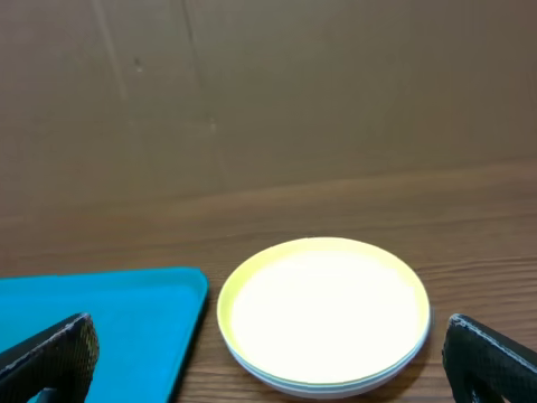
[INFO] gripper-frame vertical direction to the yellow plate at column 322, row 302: down
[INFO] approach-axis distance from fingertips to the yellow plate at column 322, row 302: 20.0 centimeters
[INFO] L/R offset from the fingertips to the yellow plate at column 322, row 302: right 5.0 centimeters
